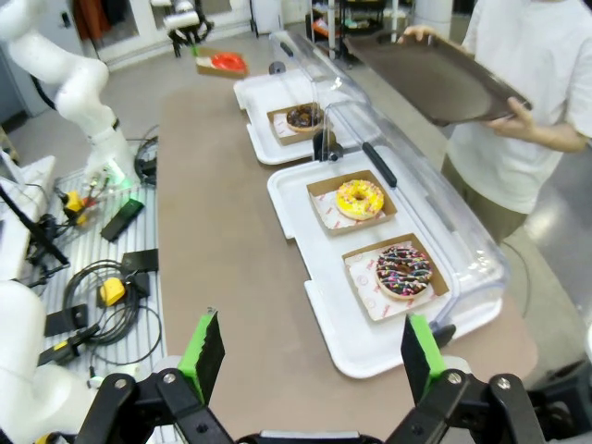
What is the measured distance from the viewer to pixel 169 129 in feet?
3.017

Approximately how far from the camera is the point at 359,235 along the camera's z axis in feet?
2.019

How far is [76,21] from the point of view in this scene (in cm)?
275.9

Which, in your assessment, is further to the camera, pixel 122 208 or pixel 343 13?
pixel 343 13

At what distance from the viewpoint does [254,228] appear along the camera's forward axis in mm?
657

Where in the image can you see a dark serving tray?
[435, 79]

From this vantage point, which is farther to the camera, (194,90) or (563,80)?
(194,90)

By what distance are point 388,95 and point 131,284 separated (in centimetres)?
254.0

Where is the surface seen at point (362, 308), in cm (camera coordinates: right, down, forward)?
(10.6, 12.7, 52.6)

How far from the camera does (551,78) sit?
0.460m

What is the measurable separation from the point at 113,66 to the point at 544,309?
487.3 cm

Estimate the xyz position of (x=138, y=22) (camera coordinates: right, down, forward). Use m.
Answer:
(-1.928, -2.523, 3.210)

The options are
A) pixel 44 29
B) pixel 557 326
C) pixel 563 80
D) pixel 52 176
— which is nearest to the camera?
pixel 563 80

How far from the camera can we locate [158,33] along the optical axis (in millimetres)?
3418

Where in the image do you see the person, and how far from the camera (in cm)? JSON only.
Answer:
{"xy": [536, 55], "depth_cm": 46.5}

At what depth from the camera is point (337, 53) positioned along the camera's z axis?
119.58 inches

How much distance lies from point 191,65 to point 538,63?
3.465m

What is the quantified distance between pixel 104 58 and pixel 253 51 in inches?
78.18

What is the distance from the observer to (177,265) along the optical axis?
0.619m
